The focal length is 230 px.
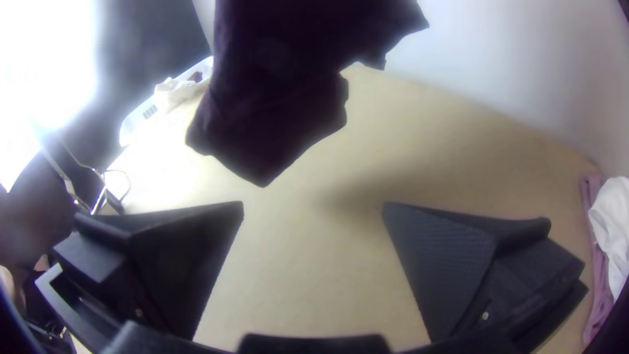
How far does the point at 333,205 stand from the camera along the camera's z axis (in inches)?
11.48

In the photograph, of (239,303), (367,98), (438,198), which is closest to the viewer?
(239,303)

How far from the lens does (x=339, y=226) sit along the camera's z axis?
26.9 cm

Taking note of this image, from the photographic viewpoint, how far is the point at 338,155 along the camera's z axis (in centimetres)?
35.2

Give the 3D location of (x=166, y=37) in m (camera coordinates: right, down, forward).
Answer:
(-1.029, -0.778, 1.155)

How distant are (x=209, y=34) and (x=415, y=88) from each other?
1491mm

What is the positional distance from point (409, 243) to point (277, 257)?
0.693ft

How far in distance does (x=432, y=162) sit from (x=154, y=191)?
0.514 metres

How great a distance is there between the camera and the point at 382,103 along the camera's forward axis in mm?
425

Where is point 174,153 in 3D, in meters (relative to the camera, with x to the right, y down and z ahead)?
(-0.320, 0.008, 0.441)

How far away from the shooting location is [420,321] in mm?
166

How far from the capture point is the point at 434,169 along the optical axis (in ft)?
0.973

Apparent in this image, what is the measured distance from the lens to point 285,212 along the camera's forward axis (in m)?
0.297

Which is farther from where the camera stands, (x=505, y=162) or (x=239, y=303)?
(x=505, y=162)

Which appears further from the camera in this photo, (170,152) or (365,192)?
(170,152)

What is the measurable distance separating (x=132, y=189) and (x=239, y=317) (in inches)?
15.65

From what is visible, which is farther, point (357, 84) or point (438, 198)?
point (357, 84)

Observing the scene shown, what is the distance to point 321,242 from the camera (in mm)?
258

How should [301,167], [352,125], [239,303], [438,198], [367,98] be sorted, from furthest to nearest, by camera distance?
1. [367,98]
2. [352,125]
3. [301,167]
4. [438,198]
5. [239,303]

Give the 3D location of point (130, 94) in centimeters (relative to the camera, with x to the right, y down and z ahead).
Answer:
(-125.7, -37.8, 110.7)

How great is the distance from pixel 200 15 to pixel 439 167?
167.9cm

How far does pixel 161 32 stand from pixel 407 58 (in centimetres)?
152.7

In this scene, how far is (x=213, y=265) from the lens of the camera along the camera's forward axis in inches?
2.97
